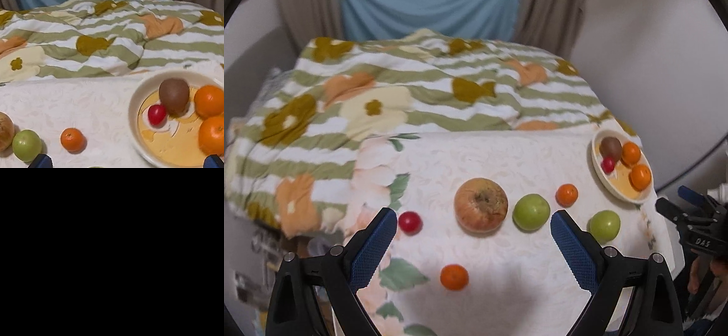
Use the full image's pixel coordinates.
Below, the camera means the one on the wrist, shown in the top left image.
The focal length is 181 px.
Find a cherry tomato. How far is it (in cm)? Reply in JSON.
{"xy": [156, 114], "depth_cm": 27.5}
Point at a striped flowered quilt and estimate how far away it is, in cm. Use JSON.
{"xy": [97, 46], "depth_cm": 71.1}
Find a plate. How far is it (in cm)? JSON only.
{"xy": [135, 111], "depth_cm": 29.8}
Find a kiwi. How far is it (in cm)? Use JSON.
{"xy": [174, 93], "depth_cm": 28.1}
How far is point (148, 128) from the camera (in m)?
0.287
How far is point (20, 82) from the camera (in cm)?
40.3
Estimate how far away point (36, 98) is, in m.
0.354
